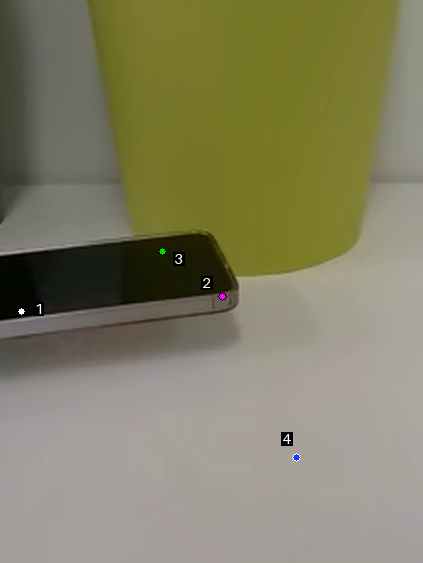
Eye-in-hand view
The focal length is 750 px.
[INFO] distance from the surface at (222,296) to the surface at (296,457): 9.1 cm
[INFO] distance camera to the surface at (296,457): 30.4 cm
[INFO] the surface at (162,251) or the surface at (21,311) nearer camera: the surface at (21,311)
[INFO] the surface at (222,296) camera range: 35.9 cm
